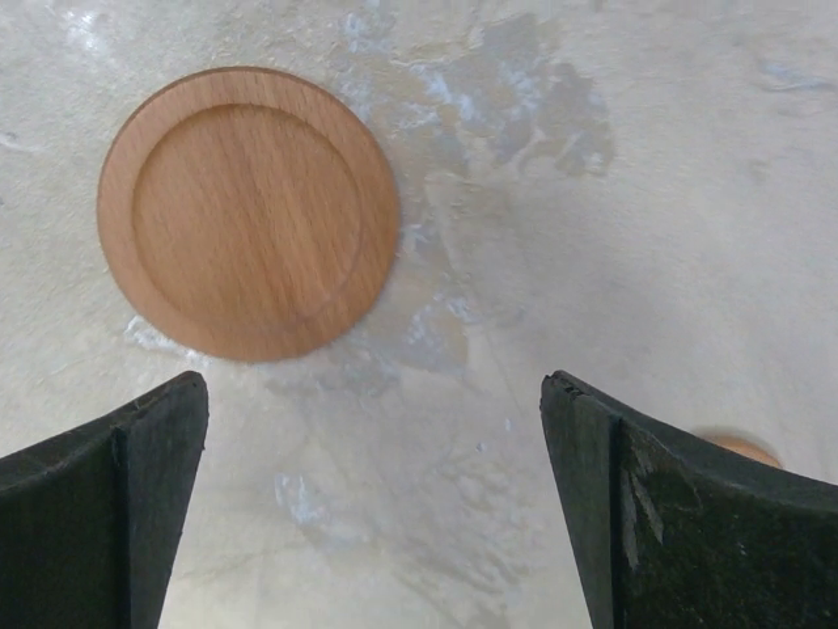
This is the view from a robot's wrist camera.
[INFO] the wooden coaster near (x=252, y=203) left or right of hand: Left.
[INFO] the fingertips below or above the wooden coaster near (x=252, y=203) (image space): Below.
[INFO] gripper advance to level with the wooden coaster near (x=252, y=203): 5.6 centimeters.
